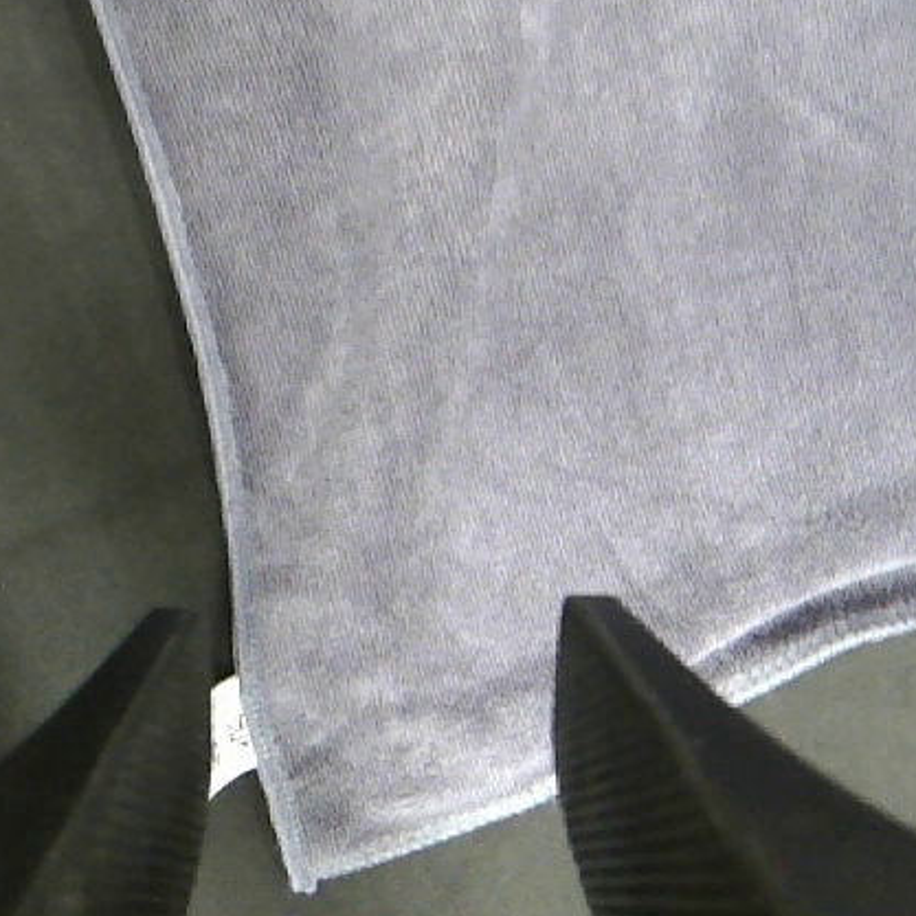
Prompt: Q: in the gripper frame, how should the end effector translate to align with the tag?
Options: 1.3 inches to the left / 3.8 inches up | 1.3 inches to the right / 3.8 inches down | 1.3 inches to the left / 3.8 inches down | 1.3 inches to the right / 3.8 inches up
Response: 1.3 inches to the left / 3.8 inches down

Prompt: The tag: still ahead of the fingertips after they advance 6 inches in the direction they face?
Options: No | Yes
Response: No

